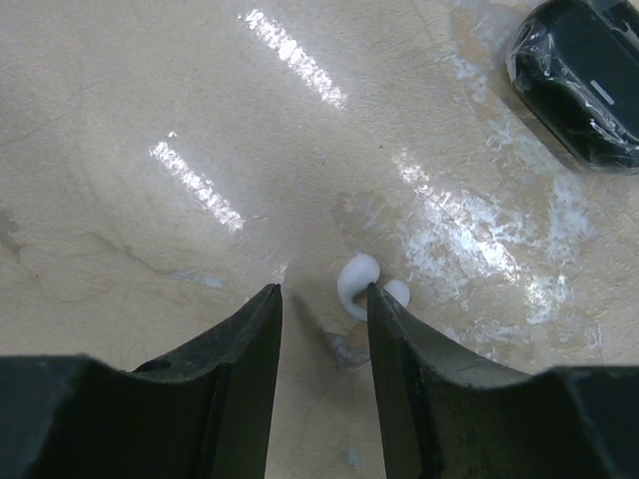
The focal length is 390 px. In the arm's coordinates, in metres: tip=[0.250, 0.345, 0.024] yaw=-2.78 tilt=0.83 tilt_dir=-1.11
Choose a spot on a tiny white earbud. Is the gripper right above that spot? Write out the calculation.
Tiny white earbud: at (360, 271)
Spot straight below the gripper: (327, 287)
Gap right in the image ≈ 0.014 m
Gap up in the image ≈ 0.008 m
Image right, in the arm's axes = (cos(yaw), sin(yaw)) = (cos(-2.78), sin(-2.78)) = (-0.935, -0.354)
Image up, in the arm's axes = (-sin(yaw), cos(yaw)) = (0.354, -0.935)
Move = gap right · image right + gap up · image up = 0.014 · (-0.935, -0.354) + 0.008 · (0.354, -0.935) = (-0.010, -0.012) m
New position = tip + move = (0.250, 0.345) + (-0.010, -0.012) = (0.240, 0.333) m
Length of the move = √((-0.010)² + (-0.012)²) = 0.016 m
Lined up (within 0.02 m)? 0.016 < 0.02, so yes
